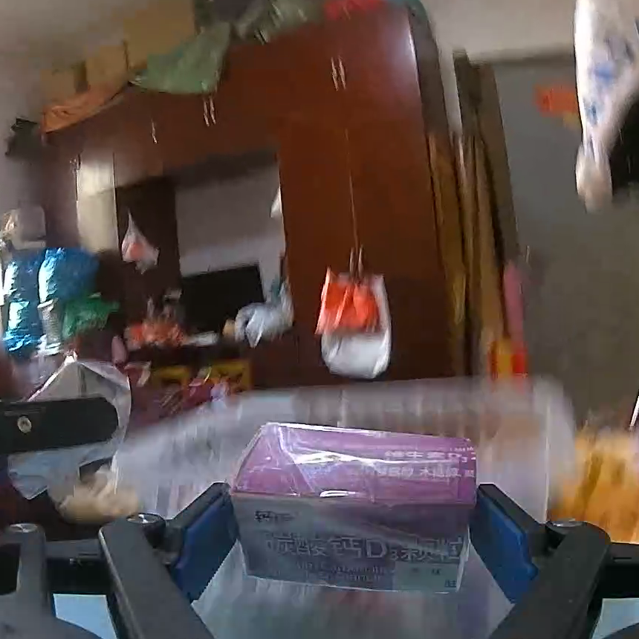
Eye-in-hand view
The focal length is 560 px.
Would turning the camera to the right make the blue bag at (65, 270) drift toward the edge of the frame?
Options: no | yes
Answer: yes
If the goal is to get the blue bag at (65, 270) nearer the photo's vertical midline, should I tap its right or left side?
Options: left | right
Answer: left
